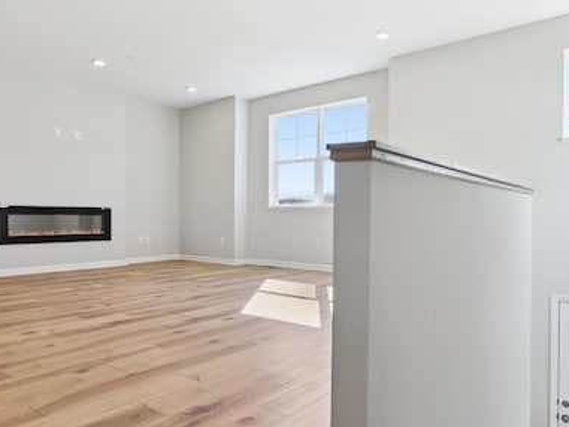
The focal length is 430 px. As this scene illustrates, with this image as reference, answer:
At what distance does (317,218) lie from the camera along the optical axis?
251 inches

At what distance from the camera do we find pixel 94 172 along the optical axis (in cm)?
651

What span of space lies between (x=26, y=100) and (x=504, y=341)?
243 inches

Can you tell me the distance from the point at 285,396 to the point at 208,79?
17.5 feet

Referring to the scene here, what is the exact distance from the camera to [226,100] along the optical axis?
7.24 meters

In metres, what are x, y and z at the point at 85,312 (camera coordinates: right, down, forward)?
(-1.51, 0.76, 3.30)

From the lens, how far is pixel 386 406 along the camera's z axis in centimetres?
135

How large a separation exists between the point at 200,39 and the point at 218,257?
3.61m

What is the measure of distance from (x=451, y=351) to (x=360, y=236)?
97 centimetres

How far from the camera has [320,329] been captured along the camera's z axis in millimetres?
2900

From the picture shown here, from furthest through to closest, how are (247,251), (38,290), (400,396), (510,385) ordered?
(247,251), (38,290), (510,385), (400,396)

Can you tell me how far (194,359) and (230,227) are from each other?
4.93m

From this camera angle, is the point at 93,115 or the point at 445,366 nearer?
the point at 445,366

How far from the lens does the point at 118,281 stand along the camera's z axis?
507cm

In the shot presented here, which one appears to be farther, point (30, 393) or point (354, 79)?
point (354, 79)

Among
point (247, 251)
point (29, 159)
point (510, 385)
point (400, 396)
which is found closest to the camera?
point (400, 396)

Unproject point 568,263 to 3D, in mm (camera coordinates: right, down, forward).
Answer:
(2636, 468, 3936)

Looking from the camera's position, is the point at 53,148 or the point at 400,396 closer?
the point at 400,396

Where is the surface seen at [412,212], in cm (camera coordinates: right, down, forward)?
(47, 0, 156)

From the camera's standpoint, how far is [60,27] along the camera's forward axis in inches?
177

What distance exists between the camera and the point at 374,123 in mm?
5811

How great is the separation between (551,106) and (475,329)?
2951mm

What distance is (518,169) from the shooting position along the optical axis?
4237mm
